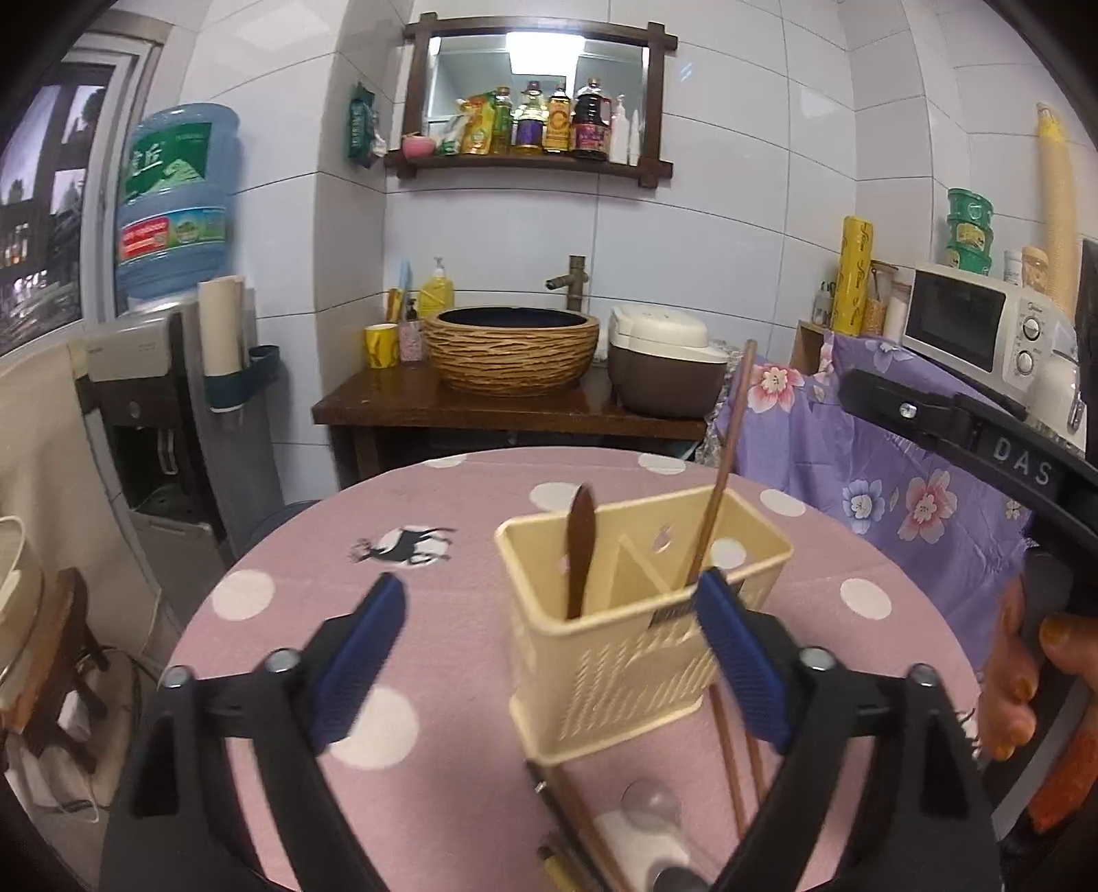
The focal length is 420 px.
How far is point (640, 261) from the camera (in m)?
1.067
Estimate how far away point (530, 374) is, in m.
0.784
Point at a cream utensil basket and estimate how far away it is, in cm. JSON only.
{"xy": [615, 673], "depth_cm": 17.8}
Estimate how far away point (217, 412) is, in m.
0.569
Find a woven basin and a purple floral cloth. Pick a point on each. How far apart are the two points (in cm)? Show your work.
Woven basin: pixel (501, 351), depth ≈ 74.8 cm
Purple floral cloth: pixel (840, 460), depth ≈ 81.3 cm
Difference across the image ≈ 79.2 cm
Depth difference = 81.3 - 74.8 = 6.5 cm
Straight-line distance = √(difference across the image² + depth difference²) = √(79.2² + 6.5²) = 79.5 cm
